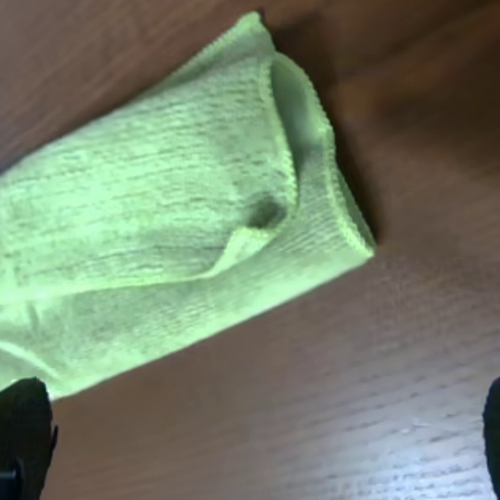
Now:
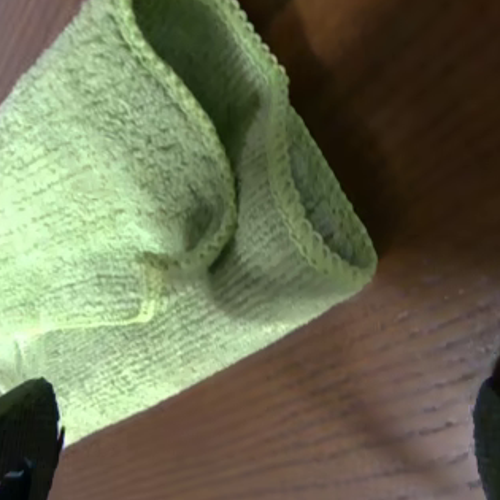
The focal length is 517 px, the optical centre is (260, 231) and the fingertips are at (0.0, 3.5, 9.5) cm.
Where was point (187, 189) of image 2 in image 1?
[263, 190]
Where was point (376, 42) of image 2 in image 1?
[387, 122]
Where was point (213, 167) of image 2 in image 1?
[284, 179]
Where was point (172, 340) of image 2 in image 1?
[230, 291]
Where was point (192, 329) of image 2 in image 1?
[250, 282]
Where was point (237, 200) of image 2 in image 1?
[298, 201]
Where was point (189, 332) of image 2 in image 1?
[247, 284]
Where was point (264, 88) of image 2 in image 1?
[319, 137]
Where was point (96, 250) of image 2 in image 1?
[155, 227]
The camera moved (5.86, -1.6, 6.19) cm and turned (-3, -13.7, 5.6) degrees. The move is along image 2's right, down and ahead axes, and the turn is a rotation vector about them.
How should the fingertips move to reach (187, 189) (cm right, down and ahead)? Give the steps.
Same point in image 1: (263, 190)
Lens distortion: small
Corrected for the turn = (263, 190) rotated by (3, 13.7, -5.6) degrees = (384, 155)
Parallax in x = 384 − 187 = 197 px
Pixels from centre = 384 − 260 = 124 px
Depth = (focal length × move right − pixels from centre × move ahead) ÷ parallax = (517 × 5.86 − 124 × 6.19) ÷ 197 = (3029.62 − 767.56) ÷ 197 = 2262.06 ÷ 197 = 11.5 cm
Right of the camera = (x − centre x) × depth ÷ focal length = (187 − 260) × 11.5 ÷ 517 = -1.6 cm
Down from the camera = (y − centre y) × depth ÷ focal length = (189 − 231) × 11.5 ÷ 517 = -0.9 cm
From the fingertips = (right, down, depth) − fingertips = (-1.6, -0.9, 11.5) − (0.0, 3.5, 9.5) = (-1.6, -4.4, 2.0) cm
Between the fingers? no
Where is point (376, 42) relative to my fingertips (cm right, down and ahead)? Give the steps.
Same point in image 1: (387, 122)
Lens distortion: small
Corrected for the turn = (387, 122) rotated by (3, 13.7, -5.6) degrees = (517, 62)
Parallax in x = 517 − 376 = 141 px
Pixels from centre = 517 − 260 = 257 px
Depth = (focal length × move right − pixels from centre × move ahead) ÷ parallax = (517 × 5.86 − 257 × 6.19) ÷ 141 = (3029.62 − 1590.83) ÷ 141 = 1438.79 ÷ 141 = 10.2 cm
Right of the camera = (x − centre x) × depth ÷ focal length = (376 − 260) × 10.2 ÷ 517 = 2.3 cm
Down from the camera = (y − centre y) × depth ÷ focal length = (42 − 231) × 10.2 ÷ 517 = -3.7 cm
From the fingertips = (right, down, depth) − fingertips = (2.3, -3.7, 10.2) − (0.0, 3.5, 9.5) = (2.3, -7.2, 0.7) cm
Between the fingers? no
